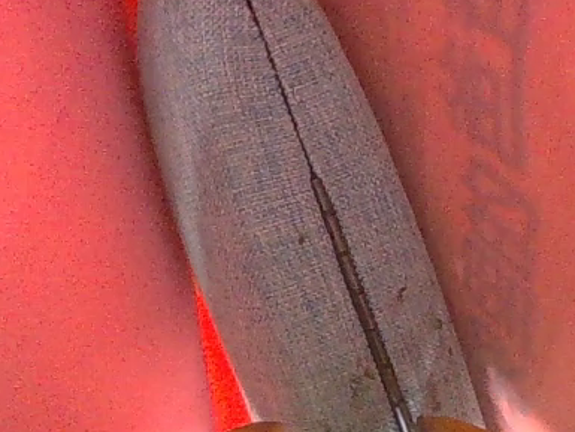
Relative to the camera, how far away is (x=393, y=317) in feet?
0.294

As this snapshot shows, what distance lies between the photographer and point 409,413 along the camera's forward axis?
0.089 metres

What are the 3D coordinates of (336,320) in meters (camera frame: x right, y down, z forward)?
(0.008, 0.016, 0.089)

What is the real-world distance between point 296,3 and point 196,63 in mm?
18

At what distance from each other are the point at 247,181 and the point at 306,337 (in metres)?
0.025

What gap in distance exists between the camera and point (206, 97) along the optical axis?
0.296 ft

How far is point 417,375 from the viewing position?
0.090 metres

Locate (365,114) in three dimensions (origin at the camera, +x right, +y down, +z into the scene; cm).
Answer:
(1.2, -1.6, 9.2)

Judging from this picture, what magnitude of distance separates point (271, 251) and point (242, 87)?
0.082 feet

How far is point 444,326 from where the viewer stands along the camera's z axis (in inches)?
3.70

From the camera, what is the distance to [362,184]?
90mm

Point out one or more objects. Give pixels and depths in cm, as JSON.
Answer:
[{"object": "blue-grey pencil case", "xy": [278, 178], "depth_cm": 8.9}]

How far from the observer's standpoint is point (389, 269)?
90 mm

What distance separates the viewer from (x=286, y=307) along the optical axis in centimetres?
9.0
